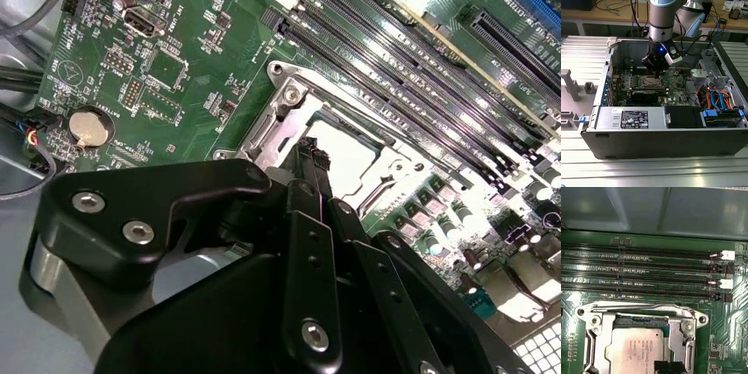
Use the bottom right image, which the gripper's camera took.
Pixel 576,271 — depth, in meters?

0.19

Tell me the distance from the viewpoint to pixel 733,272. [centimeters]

18

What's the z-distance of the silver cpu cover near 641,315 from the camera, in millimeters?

188

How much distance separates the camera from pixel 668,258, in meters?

0.19

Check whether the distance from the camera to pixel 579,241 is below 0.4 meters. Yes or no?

yes

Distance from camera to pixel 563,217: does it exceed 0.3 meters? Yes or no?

no

